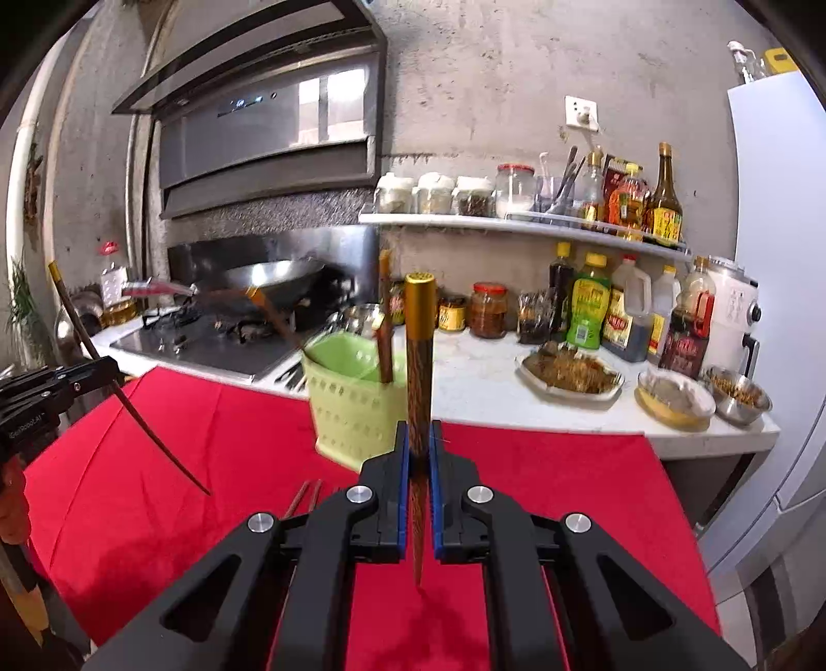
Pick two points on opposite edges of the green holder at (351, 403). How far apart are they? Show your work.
Physical size: about 17.6 cm
Opposite edges: (352, 333), (356, 472)
Apparent size = sqrt((356 - 352)^2 + (472 - 333)^2) = 139 px
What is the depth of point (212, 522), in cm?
26.1
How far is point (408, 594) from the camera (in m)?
0.220
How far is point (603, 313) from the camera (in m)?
0.691
